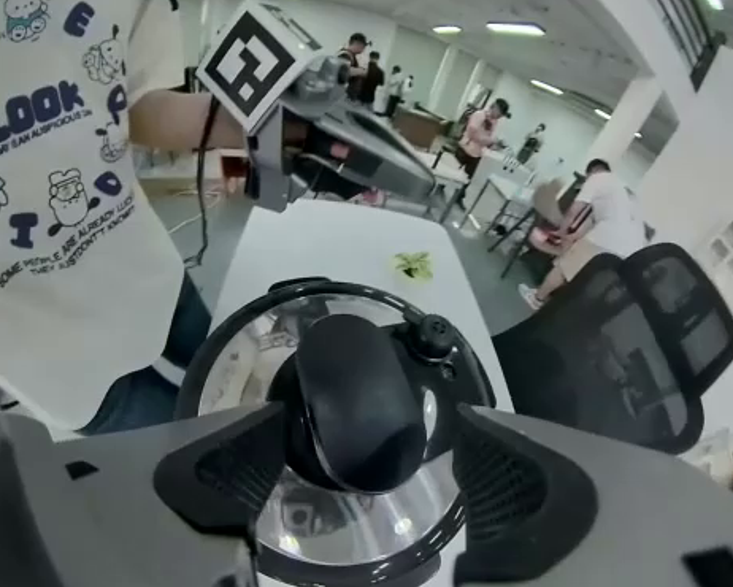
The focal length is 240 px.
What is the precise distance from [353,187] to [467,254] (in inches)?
91.56

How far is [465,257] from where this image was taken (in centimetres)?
222.2

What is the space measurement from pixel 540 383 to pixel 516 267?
2.141 meters

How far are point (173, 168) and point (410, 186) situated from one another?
9.397 feet

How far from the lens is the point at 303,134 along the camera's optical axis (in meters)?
0.140

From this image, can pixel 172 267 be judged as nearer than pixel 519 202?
Yes

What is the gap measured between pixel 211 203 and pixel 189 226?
12.49 inches

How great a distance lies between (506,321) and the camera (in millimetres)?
1840

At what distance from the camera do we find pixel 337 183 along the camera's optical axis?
0.643 ft

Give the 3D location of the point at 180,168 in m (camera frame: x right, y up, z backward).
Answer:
(-1.878, 1.235, -1.887)

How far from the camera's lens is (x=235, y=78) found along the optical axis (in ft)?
0.332

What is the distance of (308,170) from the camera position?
0.584ft

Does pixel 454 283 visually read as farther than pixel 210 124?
Yes

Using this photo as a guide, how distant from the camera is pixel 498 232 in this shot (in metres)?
2.646

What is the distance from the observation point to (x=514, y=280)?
2204 mm

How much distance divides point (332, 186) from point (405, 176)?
7.3cm

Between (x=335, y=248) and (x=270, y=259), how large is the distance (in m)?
0.158

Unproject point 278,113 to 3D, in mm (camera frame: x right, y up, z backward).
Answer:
(-51, 103, -114)

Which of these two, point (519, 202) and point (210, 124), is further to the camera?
point (519, 202)

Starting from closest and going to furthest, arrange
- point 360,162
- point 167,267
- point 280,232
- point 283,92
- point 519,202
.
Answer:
point 283,92 → point 360,162 → point 167,267 → point 280,232 → point 519,202

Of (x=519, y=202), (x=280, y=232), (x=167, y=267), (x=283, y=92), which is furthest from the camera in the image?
(x=519, y=202)

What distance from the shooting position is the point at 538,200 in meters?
1.728

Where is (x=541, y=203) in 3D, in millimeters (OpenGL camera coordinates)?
(1542, 783, -1744)
